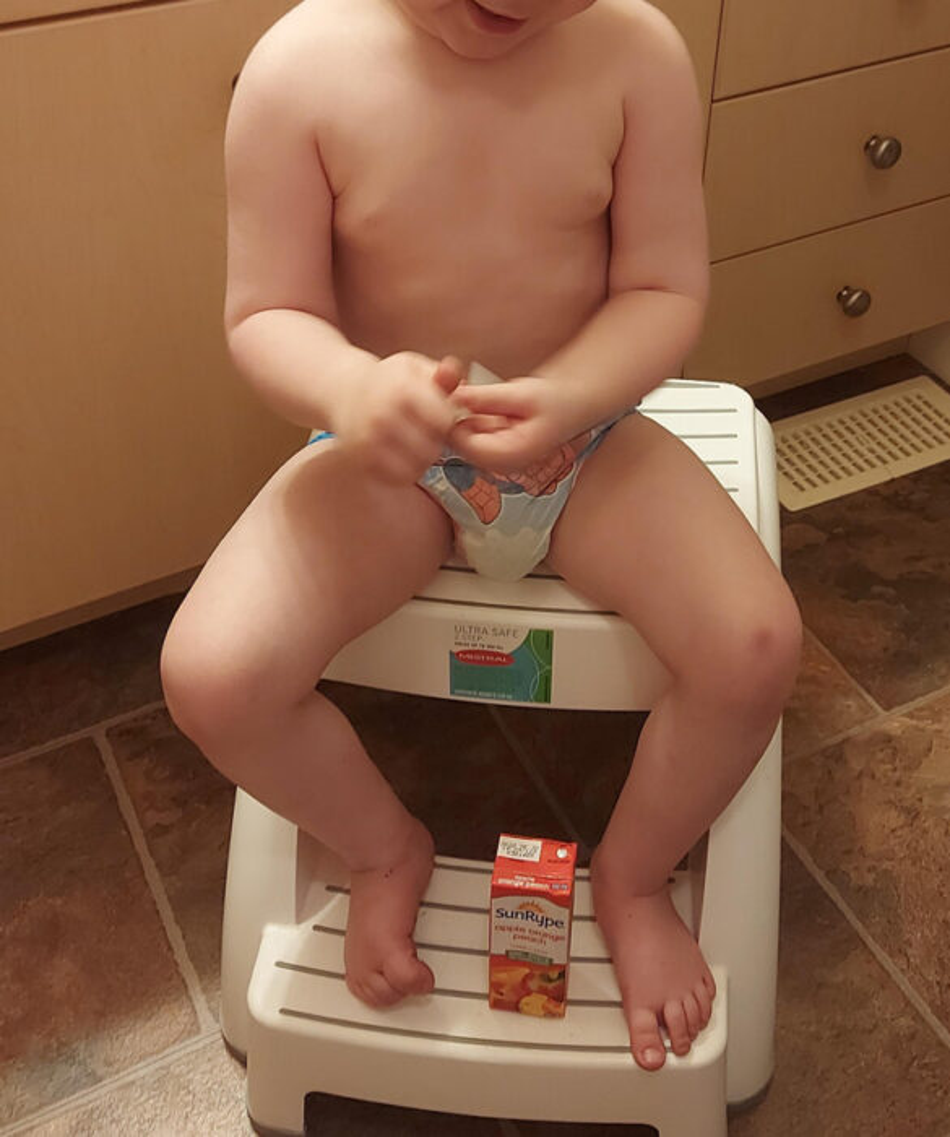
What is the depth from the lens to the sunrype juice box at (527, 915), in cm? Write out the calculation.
Edge pixels: (536, 838), (522, 1015)
Real size across the view ≈ 10.3 cm
Size in the image = √((536 - 522)² + (1015 - 838)²) = 178 px
Focal length ≈ 1330 px
Distance from the camera = focal length × real size / size in the image = 1330 × 10.3 / 178 = 77.0 cm
